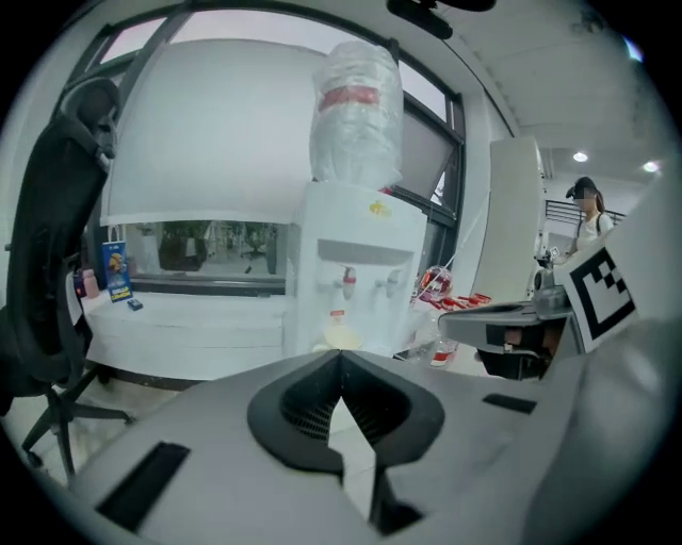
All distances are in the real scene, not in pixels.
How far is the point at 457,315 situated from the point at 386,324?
1.043 feet

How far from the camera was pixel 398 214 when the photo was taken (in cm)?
31.7

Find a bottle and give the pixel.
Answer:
(357, 112)

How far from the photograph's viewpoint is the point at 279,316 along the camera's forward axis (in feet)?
2.170

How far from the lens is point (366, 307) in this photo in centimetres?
39.8

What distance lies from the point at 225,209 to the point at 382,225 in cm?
78.7

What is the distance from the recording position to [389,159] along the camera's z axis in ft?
1.055

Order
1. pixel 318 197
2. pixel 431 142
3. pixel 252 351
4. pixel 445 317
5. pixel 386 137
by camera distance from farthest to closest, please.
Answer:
pixel 431 142 → pixel 252 351 → pixel 386 137 → pixel 318 197 → pixel 445 317

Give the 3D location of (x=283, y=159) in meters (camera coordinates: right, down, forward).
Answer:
(-0.288, -0.597, 0.713)

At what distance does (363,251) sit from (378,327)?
227 millimetres

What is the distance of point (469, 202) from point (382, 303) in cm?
140.5

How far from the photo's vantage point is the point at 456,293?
1.182 m

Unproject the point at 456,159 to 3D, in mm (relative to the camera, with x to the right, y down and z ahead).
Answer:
(1092, -1069, 1121)

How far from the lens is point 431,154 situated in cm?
107.6

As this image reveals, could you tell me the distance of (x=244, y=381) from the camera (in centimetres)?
6.4

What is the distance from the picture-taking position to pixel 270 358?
61.3cm

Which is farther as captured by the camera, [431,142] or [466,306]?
[431,142]

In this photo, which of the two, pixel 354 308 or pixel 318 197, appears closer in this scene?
pixel 318 197
